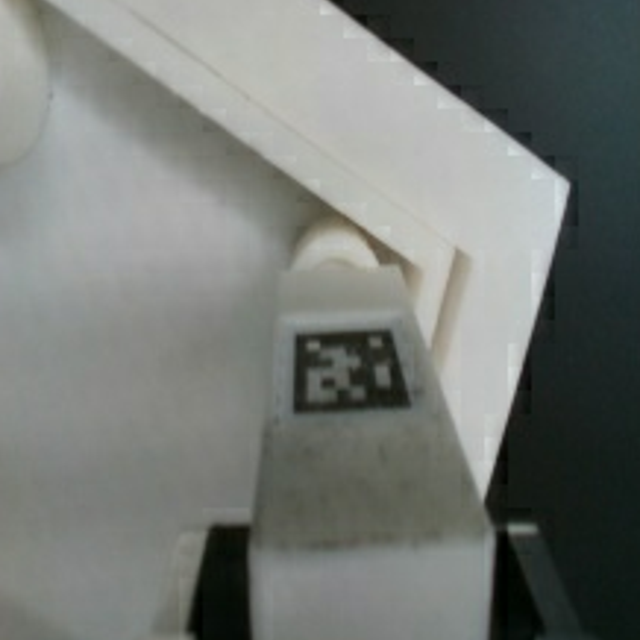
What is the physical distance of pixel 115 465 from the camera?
0.163 m

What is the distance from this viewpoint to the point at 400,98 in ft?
0.386

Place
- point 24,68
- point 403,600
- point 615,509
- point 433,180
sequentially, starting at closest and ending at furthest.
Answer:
point 403,600 < point 433,180 < point 24,68 < point 615,509

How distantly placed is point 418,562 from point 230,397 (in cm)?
10.6

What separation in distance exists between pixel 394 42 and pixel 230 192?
0.191ft

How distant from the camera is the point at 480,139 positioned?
11.8cm

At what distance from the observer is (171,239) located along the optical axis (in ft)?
0.501

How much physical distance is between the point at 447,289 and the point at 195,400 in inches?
3.42

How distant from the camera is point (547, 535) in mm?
163

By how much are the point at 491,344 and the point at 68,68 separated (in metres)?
0.136

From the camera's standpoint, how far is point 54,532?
0.548 ft

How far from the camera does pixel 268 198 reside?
0.490ft

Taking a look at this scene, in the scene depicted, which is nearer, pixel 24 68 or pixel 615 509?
pixel 24 68

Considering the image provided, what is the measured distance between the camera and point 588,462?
6.28 inches

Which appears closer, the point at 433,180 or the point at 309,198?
the point at 433,180

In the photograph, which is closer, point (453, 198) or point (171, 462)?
point (453, 198)

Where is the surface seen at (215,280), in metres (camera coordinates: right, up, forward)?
(-0.034, 0.007, 0.154)

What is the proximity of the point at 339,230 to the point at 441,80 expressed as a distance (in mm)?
50

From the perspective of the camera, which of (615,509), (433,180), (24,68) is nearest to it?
(433,180)

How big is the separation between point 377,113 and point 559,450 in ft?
0.316

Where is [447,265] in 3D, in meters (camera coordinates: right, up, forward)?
(0.034, 0.008, 0.123)

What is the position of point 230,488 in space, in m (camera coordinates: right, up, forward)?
(-0.031, -0.033, 0.162)

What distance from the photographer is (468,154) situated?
119mm
